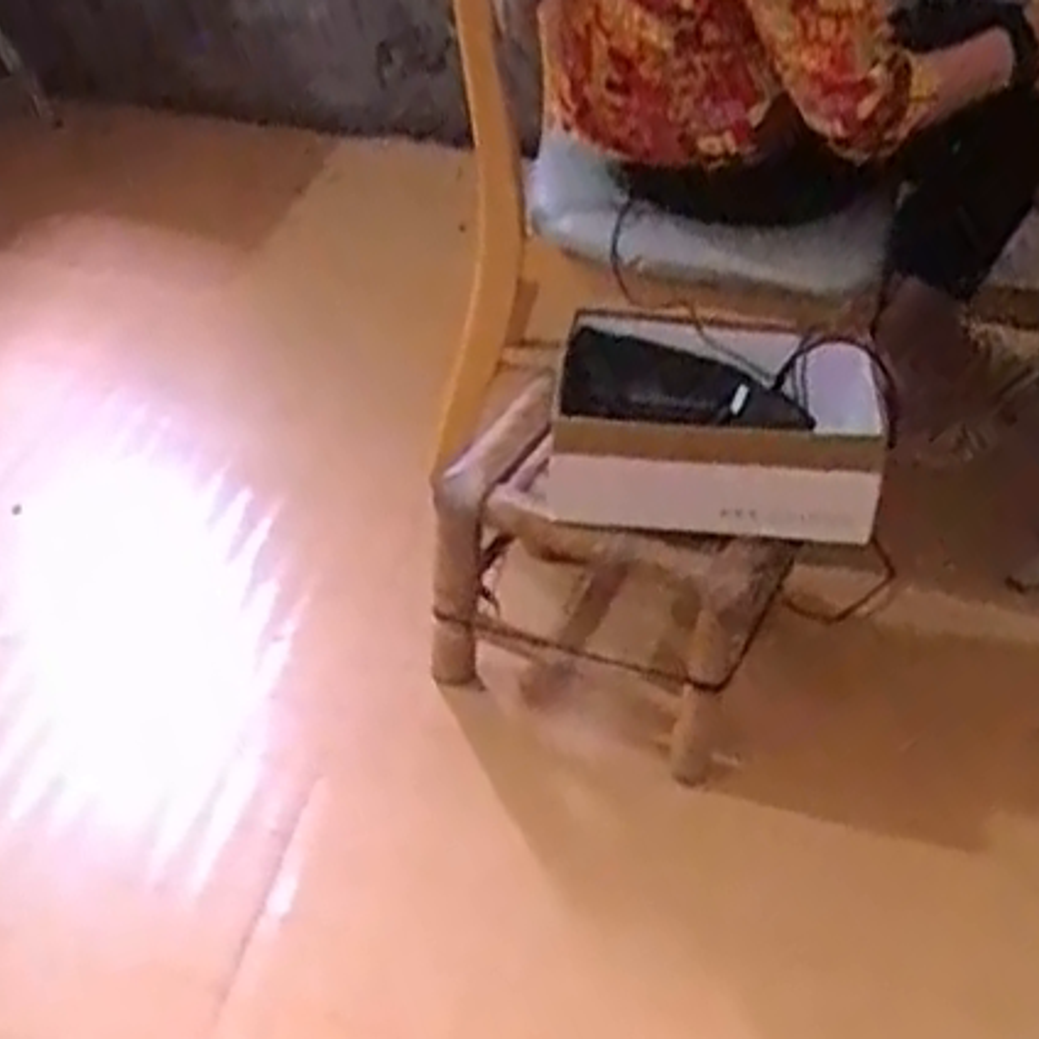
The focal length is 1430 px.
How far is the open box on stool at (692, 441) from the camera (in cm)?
131.3
